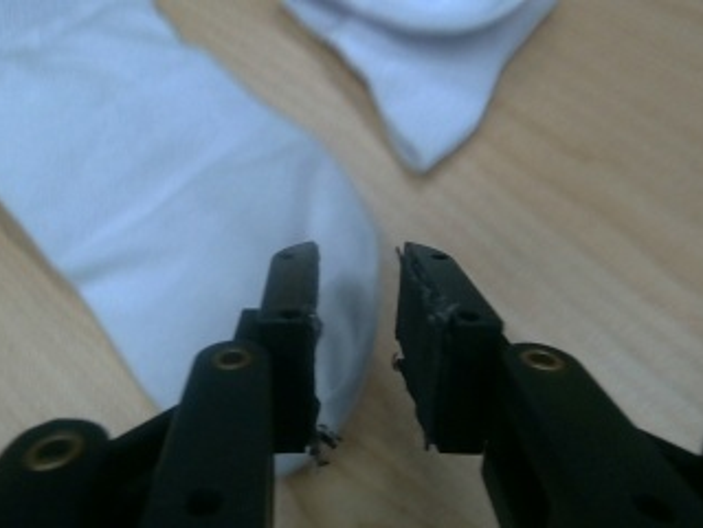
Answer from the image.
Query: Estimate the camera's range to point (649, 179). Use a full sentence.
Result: The z-distance from the camera to point (649, 179) is 15.9 centimeters.
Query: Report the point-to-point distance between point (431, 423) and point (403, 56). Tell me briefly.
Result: Straight-line distance, point (431, 423) to point (403, 56): 11.9 centimeters.
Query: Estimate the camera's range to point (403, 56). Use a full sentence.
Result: From the viewpoint of this photo, point (403, 56) is 15.4 centimeters away.
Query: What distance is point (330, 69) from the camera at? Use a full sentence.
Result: Along the camera's viewing axis, point (330, 69) is 16.5 centimeters out.
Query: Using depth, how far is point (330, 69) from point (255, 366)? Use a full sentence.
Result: The actual distance between point (330, 69) and point (255, 366) is close to 12.7 centimeters.
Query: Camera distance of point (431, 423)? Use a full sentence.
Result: Measured from the camera, point (431, 423) is 7.9 centimeters away.
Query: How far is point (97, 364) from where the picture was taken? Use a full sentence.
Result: The distance between the lens and point (97, 364) is 12.5 centimeters.
